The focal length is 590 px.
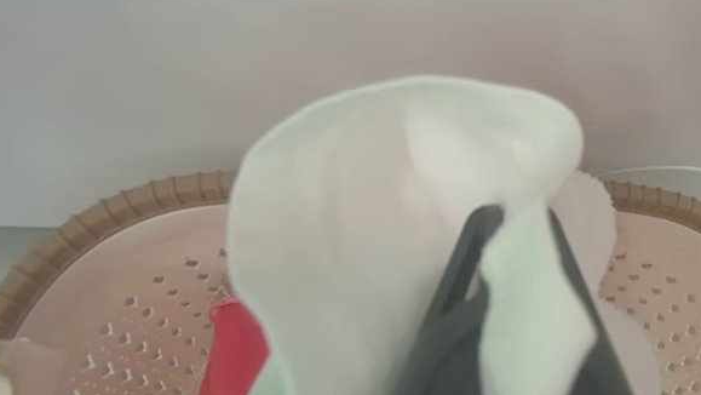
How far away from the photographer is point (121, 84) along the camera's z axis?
23.9 centimetres

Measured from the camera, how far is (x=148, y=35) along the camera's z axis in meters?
0.211

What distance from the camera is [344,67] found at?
21.9 centimetres

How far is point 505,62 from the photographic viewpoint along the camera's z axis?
0.673ft

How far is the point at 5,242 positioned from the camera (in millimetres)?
254

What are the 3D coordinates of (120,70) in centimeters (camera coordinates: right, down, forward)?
(-7.9, -4.5, 23.2)

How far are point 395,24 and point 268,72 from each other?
0.055m

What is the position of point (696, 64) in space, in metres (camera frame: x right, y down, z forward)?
(0.128, -0.050, 0.196)

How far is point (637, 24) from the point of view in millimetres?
178

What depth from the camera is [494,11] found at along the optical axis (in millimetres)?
180

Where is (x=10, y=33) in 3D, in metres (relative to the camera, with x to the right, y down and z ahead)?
(-0.107, -0.053, 0.217)

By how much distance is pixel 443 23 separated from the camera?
18.9 cm

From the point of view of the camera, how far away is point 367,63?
0.215 meters
